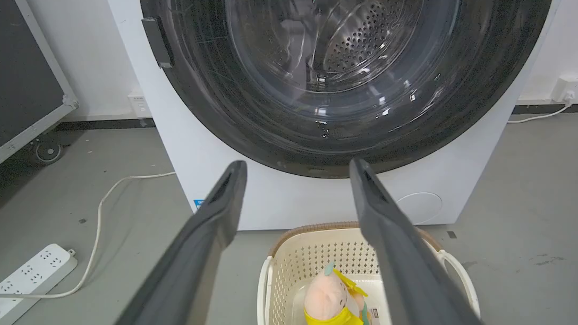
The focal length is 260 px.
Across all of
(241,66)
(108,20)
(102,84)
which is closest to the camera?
(241,66)

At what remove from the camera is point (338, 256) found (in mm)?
516

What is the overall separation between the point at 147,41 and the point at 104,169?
2.453 feet

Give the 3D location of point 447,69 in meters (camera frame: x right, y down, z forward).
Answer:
(0.221, -0.130, 0.341)

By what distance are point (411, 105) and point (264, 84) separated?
233mm

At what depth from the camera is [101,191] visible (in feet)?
2.757

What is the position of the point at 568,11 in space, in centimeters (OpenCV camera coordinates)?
(93.2, -50.4, 73.5)

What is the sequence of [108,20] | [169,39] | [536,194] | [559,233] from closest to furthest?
[169,39] → [559,233] → [536,194] → [108,20]

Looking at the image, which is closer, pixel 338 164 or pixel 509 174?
pixel 338 164

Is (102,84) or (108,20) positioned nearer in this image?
(108,20)

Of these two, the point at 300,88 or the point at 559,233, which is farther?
the point at 559,233

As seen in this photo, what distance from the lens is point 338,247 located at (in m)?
0.502

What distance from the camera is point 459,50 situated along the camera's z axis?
0.322 meters

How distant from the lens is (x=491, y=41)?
0.301m

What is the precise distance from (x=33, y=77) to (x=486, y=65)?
1230mm

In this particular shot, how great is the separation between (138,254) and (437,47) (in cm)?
76.2

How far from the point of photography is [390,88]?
41.0 cm

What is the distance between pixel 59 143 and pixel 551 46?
6.072 feet

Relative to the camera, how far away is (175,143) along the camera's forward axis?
18.52 inches

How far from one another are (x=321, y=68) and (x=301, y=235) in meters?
0.295

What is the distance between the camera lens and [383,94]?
0.415 metres

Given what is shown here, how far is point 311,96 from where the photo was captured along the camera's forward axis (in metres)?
0.446

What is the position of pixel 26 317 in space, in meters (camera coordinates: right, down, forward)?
(-0.555, 0.330, 0.552)
